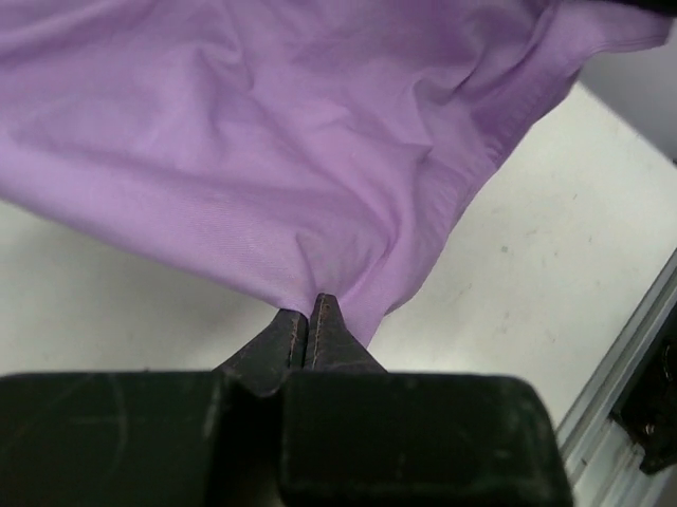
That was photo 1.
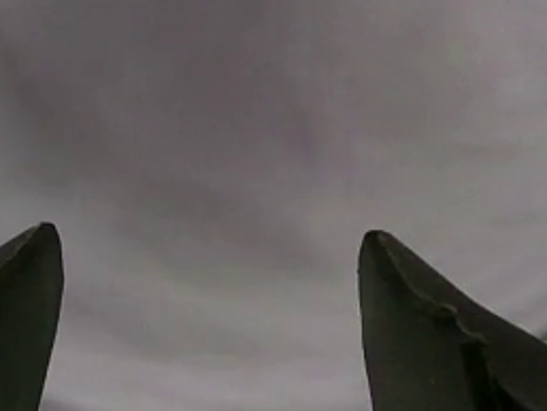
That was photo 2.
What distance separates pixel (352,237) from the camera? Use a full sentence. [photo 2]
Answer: Relative to the camera, pixel (352,237) sits at a depth of 19.8cm.
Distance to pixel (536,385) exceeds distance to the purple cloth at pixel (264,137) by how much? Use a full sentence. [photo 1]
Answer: The distance from the camera to pixel (536,385) minus the distance to the purple cloth at pixel (264,137) comes out to 19.1cm.
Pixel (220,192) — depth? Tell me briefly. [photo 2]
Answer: Pixel (220,192) sits 18.3cm from the camera.
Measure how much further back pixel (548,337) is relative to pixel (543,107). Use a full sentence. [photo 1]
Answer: Relative to the camera, pixel (548,337) is deeper than pixel (543,107) by 19.9cm.
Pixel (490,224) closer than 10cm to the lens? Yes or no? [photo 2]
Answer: No.
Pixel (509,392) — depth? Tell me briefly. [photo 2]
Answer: Pixel (509,392) lies at roughly 7.9cm from the camera.
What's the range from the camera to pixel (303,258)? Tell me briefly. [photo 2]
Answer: Measured from the camera, pixel (303,258) is 19.8cm away.
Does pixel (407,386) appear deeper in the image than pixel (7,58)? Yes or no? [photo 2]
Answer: No.
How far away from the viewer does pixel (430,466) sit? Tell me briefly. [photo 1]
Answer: From the lens, pixel (430,466) is about 3.0cm away.
